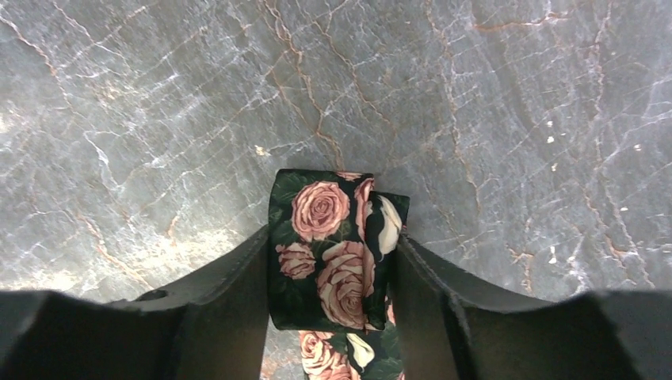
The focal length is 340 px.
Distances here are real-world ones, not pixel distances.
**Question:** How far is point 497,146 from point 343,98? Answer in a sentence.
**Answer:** I get 7 cm.

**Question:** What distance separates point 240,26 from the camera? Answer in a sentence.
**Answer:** The camera is 14 cm from point 240,26.

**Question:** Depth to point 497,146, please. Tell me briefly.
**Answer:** 16 cm.

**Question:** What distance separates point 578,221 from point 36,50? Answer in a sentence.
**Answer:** That's roughly 25 cm.

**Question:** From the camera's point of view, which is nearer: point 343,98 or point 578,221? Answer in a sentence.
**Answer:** Point 343,98 is closer to the camera.

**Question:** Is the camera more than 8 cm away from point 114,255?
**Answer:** yes

